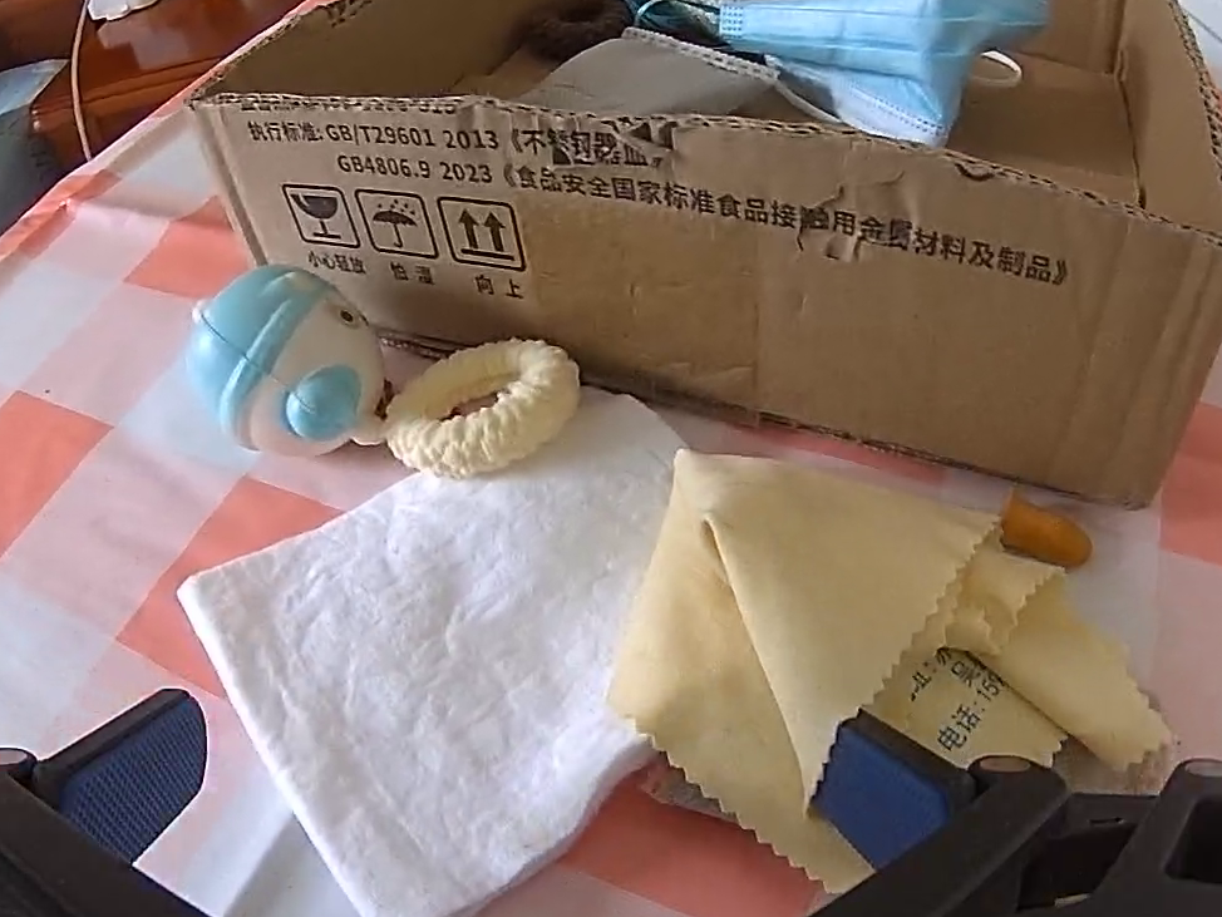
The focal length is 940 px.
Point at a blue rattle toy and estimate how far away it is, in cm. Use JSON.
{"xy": [282, 379], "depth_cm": 20.7}
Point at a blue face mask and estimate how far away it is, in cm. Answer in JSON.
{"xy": [866, 37], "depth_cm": 23.2}
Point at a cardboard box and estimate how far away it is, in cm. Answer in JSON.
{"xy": [792, 281], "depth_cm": 17.8}
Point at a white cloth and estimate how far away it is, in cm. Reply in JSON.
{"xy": [442, 645], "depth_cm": 18.4}
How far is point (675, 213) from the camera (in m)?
0.180
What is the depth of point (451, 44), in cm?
31.0
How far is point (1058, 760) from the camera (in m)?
0.140
